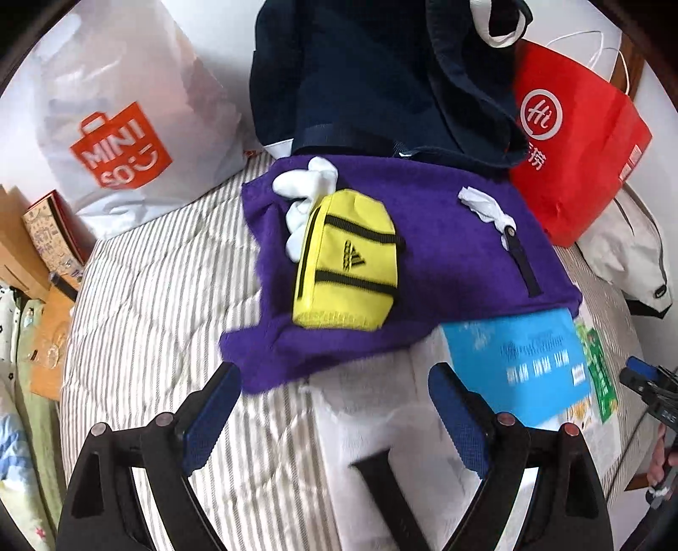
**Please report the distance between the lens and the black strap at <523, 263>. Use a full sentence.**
The camera is separated from the black strap at <523, 263> by 25.1 cm.

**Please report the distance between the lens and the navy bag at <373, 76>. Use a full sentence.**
The camera is separated from the navy bag at <373, 76> by 24.6 cm.

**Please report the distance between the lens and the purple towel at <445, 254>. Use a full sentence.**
The camera is separated from the purple towel at <445, 254> by 25.1 cm.

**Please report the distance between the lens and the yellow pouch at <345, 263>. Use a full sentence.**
The camera is separated from the yellow pouch at <345, 263> by 18.1 cm.

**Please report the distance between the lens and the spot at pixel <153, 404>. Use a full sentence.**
The camera is separated from the spot at pixel <153, 404> by 16.1 cm.

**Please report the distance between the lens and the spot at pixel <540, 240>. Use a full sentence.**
The camera is separated from the spot at pixel <540, 240> by 25.2 cm.

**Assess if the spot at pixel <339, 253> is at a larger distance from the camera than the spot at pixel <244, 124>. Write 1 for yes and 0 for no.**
0

